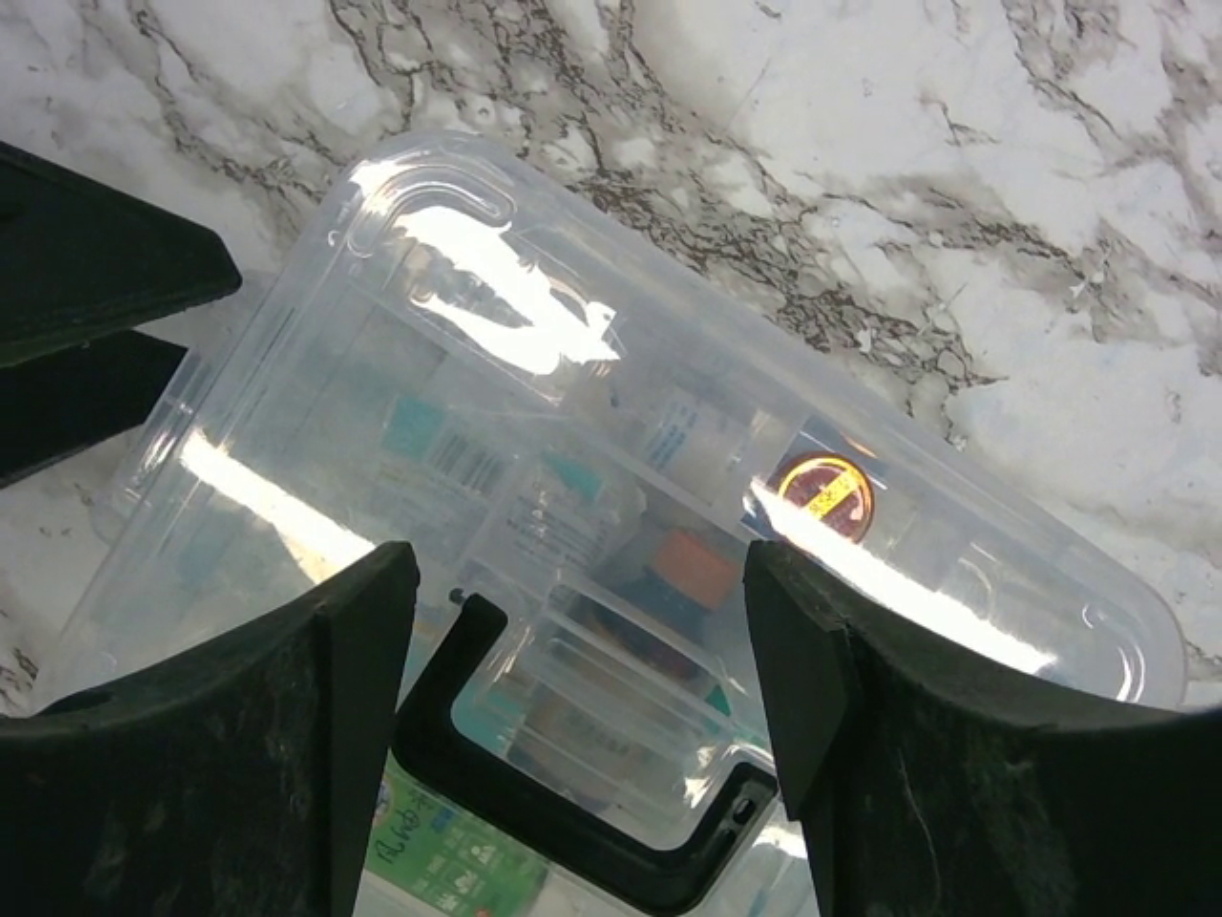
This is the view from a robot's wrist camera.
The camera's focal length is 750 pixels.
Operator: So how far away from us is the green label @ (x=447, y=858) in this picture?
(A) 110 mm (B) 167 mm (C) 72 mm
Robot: B
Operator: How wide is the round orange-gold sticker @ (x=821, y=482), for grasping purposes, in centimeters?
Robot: 1.4 cm
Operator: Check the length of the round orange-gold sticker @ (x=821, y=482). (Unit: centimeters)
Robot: 2.2 cm
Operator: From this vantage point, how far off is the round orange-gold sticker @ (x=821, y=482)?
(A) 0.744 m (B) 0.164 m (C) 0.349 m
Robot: B
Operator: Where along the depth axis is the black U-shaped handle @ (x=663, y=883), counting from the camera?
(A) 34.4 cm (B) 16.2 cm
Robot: B
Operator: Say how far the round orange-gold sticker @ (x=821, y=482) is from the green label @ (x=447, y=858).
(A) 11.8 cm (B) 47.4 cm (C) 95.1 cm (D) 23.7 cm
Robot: A
